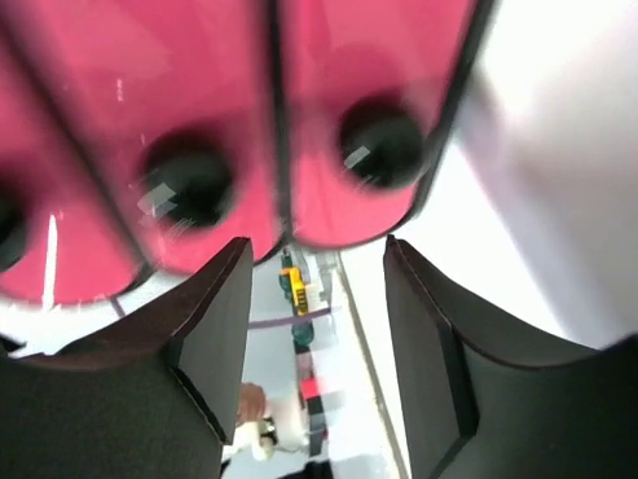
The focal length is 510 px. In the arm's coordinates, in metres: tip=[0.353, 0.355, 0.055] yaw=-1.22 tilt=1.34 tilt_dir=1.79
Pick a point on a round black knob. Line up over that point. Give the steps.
Round black knob: at (187, 179)
Where the gripper would land: (505, 213)
Gap right in the picture ~ -0.017 m
Gap up in the picture ~ 0.020 m
Picture right, in the arm's axes = (cos(yaw), sin(yaw)) = (cos(-1.22), sin(-1.22)) = (0.344, -0.939)
Picture up, in the arm's axes = (-sin(yaw), cos(yaw)) = (0.939, 0.344)
Move = gap right * picture right + gap up * picture up = -0.017 * (0.344, -0.939) + 0.020 * (0.939, 0.344) = (0.013, 0.023) m
Goal = tip + move = (0.353, 0.355) + (0.013, 0.023) = (0.366, 0.378) m
Distance to move = sqrt(0.013**2 + 0.023**2) = 0.026 m
Lined up already (within 0.02 m)? 0.026 >= 0.02, so no
